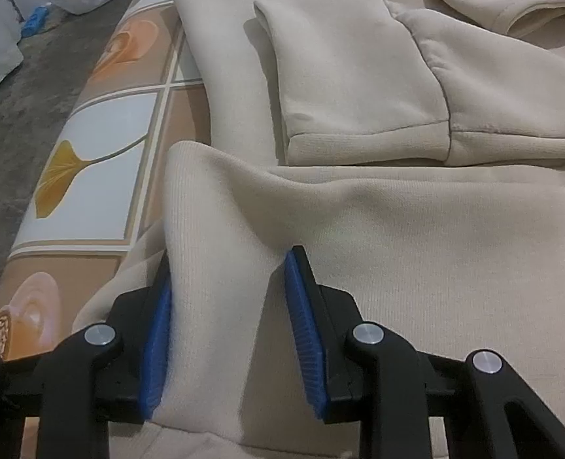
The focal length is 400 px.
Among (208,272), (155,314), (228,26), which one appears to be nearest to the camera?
(155,314)

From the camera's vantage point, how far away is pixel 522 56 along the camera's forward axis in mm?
150

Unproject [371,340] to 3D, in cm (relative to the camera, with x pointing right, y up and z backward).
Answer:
(1.9, -2.4, -8.1)

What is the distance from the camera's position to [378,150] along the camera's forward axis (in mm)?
139

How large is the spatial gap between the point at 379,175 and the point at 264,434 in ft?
0.302

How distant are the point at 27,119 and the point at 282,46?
3.696 ft

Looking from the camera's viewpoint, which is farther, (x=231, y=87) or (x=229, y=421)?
(x=231, y=87)

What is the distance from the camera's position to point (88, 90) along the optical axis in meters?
0.212

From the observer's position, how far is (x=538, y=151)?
13.0 cm

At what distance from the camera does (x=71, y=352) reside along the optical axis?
0.071 metres

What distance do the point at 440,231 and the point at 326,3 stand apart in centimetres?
13.2

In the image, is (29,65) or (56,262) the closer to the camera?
(56,262)

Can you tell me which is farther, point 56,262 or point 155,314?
point 56,262

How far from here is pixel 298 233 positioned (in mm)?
130

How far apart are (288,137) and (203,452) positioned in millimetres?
111

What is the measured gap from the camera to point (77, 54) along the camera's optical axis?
1.110 m

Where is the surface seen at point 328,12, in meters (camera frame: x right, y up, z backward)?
(0.026, 0.107, -0.179)

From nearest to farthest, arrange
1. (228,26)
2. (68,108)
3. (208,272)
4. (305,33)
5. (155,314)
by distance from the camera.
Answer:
(155,314) → (208,272) → (305,33) → (228,26) → (68,108)

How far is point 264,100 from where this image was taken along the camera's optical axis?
164 mm

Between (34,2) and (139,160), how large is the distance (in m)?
1.743

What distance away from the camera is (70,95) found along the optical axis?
100.0cm

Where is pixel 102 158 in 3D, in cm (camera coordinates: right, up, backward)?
(-8.6, 3.2, -17.7)
